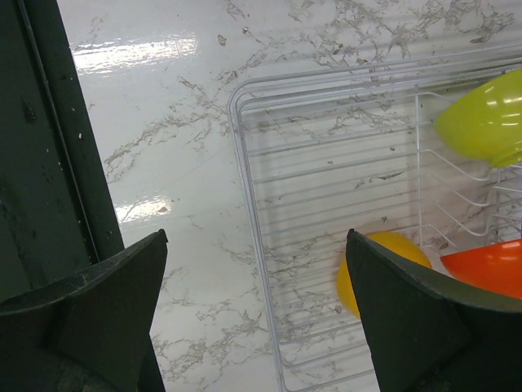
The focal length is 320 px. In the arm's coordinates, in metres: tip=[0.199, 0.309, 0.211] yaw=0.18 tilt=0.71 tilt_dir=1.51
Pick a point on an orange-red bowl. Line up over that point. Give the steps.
Orange-red bowl: at (486, 265)
Where the gripper would land: (219, 184)
Error right in the picture ~ 0.245 m
Error up in the picture ~ -0.075 m
Picture right, in the arm's axes = (cos(yaw), sin(yaw)) = (cos(0.18), sin(0.18)) = (0.984, 0.179)
Picture up, in the arm's axes = (-sin(yaw), cos(yaw)) = (-0.179, 0.984)
Move = error right * picture right + error up * picture up = 0.245 * (0.984, 0.179) + (-0.075) * (-0.179, 0.984) = (0.255, -0.030) m
Goal = tip + move = (0.199, 0.309) + (0.255, -0.030) = (0.454, 0.279) m
Distance to move = sqrt(0.255**2 + (-0.030)**2) = 0.257 m
Lined up already (within 0.02 m)? 0.257 >= 0.02, so no
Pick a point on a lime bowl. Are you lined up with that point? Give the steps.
Lime bowl: at (481, 122)
Where the gripper would land: (219, 184)
Error right in the picture ~ 0.224 m
Error up in the picture ~ 0.060 m
Picture right, in the arm's axes = (cos(yaw), sin(yaw)) = (cos(0.18), sin(0.18)) = (0.984, 0.179)
Picture up, in the arm's axes = (-sin(yaw), cos(yaw)) = (-0.179, 0.984)
Move = error right * picture right + error up * picture up = 0.224 * (0.984, 0.179) + 0.060 * (-0.179, 0.984) = (0.210, 0.099) m
Goal = tip + move = (0.199, 0.309) + (0.210, 0.099) = (0.409, 0.408) m
Distance to move = sqrt(0.210**2 + 0.099**2) = 0.232 m
Lined up (within 0.02 m)? 0.232 >= 0.02, so no
